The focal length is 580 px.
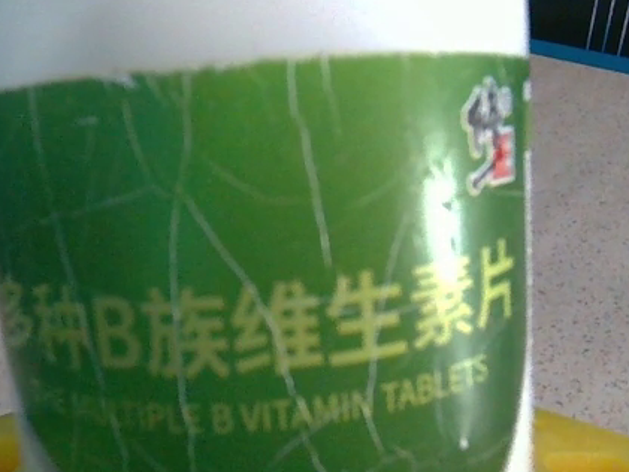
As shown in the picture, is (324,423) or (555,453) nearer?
(324,423)

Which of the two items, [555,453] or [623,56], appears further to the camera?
[623,56]

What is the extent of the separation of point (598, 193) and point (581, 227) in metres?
0.050

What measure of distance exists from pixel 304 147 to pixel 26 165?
0.96 inches

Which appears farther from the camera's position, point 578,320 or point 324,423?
point 578,320

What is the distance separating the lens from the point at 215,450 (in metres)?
0.049

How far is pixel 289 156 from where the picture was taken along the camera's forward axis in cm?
4.6

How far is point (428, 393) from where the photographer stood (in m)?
0.052

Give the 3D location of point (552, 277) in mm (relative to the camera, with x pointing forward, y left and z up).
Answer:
(385, -154, -26)

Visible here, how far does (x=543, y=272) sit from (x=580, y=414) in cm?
10.9

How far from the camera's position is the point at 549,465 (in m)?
0.069

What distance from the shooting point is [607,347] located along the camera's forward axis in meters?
0.336

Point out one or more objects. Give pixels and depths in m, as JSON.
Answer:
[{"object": "white vitamin bottle", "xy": [245, 223], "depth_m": 0.047}]

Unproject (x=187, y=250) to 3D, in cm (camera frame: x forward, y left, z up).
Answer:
(4.7, 1.0, -0.1)

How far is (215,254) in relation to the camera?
0.047 metres

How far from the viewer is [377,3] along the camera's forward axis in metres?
0.046

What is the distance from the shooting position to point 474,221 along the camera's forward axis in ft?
0.172
